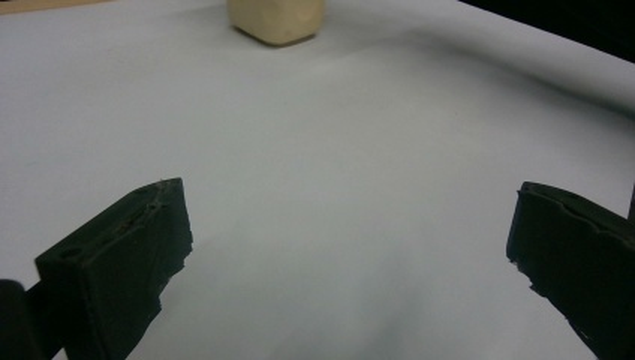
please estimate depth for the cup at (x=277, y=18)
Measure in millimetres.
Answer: The cup at (x=277, y=18) sits about 306 mm away.
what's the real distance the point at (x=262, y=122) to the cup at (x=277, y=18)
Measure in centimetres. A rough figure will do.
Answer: Estimated: 13 cm.
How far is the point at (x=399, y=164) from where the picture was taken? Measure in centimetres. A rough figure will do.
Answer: 23 cm, roughly.
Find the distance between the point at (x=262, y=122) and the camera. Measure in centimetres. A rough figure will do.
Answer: Looks like 24 cm.
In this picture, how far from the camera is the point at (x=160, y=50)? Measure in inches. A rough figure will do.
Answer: Depth: 12 in.
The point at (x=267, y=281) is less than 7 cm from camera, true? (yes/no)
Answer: no
